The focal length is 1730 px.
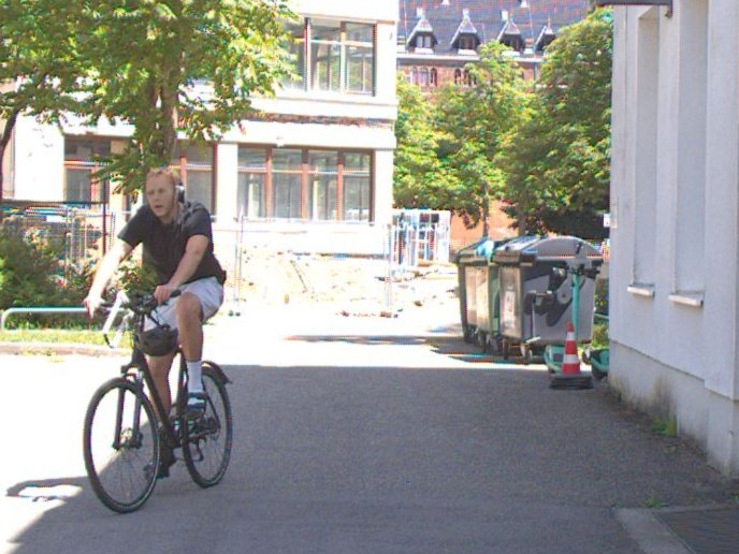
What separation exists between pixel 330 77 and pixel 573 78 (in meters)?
12.9

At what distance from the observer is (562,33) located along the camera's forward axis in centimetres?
7285

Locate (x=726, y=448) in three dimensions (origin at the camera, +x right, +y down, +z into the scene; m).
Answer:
(2.27, 1.04, 10.94)

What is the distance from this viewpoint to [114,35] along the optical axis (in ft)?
104

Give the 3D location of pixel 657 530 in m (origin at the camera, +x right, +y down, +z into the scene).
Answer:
(1.49, 1.25, 8.87)

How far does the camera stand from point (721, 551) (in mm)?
8210

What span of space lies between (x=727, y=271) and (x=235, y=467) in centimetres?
330

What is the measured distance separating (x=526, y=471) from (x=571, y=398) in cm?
483

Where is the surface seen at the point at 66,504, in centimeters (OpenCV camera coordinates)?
(-169, 121, 986)

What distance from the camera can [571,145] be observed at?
67.3 metres

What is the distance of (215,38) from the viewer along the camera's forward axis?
25.9 m

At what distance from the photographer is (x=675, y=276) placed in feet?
43.6

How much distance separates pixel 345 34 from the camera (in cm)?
5945

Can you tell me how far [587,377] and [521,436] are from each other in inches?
158

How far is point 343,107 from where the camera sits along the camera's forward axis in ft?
194

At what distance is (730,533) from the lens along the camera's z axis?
866cm
